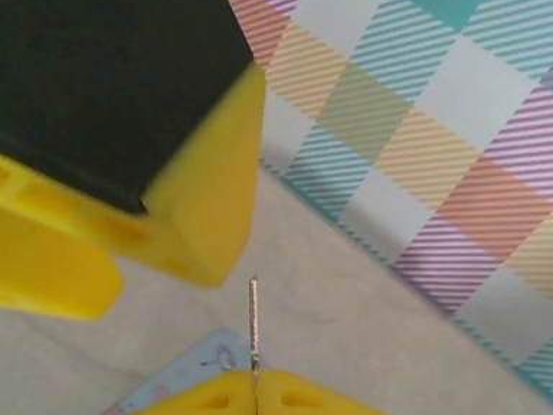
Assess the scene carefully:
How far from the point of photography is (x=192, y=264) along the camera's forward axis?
94 mm

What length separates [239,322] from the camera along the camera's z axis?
52.0 cm

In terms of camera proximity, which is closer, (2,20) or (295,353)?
(2,20)

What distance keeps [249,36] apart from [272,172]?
0.569ft

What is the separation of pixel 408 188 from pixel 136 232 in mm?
590

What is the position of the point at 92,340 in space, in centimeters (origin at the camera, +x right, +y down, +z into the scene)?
(-14.6, 10.5, 44.4)

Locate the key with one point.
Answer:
(254, 329)

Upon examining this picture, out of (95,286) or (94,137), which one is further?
(95,286)

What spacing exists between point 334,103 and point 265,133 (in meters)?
0.108

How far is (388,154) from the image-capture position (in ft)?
2.131

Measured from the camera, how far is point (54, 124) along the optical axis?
70 mm

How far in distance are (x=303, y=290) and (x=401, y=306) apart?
119 mm

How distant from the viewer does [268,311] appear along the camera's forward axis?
54.3 cm

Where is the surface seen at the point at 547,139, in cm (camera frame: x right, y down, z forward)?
(26.2, -6.6, 55.6)

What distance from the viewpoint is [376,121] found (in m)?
0.642

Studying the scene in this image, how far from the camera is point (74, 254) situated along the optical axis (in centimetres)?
15.1

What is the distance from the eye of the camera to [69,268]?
0.149 metres

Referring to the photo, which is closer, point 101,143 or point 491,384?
point 101,143
